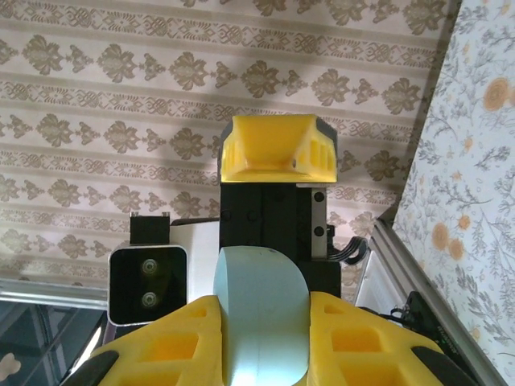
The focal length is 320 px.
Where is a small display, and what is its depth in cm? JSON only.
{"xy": [147, 275], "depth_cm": 16.9}
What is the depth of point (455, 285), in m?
0.41
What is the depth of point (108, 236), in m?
0.74
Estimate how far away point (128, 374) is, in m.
0.06
